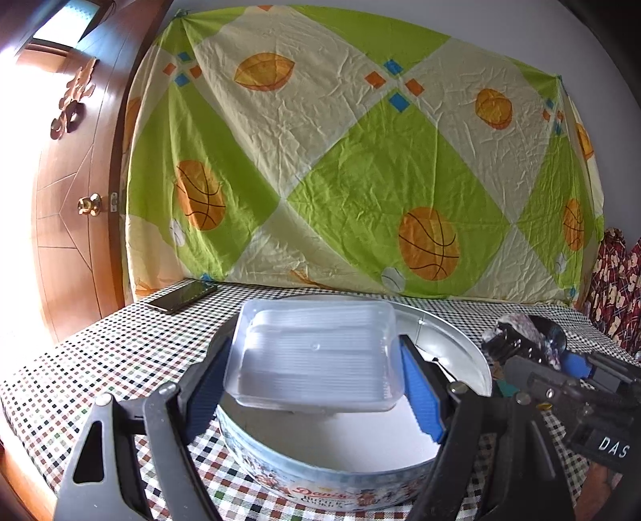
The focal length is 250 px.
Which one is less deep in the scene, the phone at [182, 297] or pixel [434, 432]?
pixel [434, 432]
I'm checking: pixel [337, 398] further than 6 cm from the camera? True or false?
True.
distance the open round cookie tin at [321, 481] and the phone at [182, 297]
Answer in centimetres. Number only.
44.1
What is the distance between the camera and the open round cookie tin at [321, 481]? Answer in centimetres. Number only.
9.3
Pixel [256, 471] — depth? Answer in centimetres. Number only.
11.9
